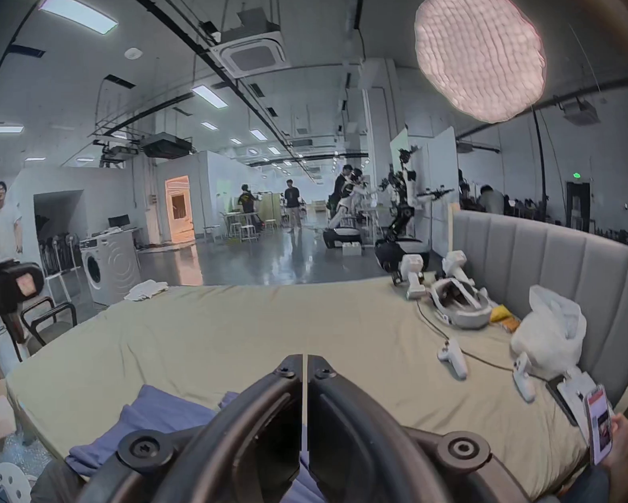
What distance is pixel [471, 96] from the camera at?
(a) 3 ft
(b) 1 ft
a
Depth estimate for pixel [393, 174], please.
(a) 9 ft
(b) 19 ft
a
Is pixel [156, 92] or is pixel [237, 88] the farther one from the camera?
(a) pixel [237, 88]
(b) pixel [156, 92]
b
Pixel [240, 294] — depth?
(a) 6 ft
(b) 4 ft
b
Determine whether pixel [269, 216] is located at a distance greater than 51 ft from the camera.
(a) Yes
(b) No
b
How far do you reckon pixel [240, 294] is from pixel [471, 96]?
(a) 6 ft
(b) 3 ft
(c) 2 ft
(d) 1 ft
a
